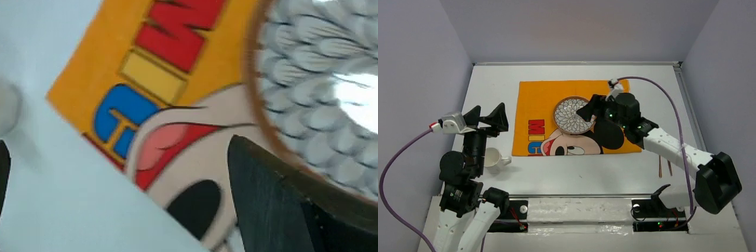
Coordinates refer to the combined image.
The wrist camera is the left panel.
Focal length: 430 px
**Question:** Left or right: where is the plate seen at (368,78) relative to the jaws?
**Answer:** right

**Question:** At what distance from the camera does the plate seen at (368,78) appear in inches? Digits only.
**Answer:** 11.0

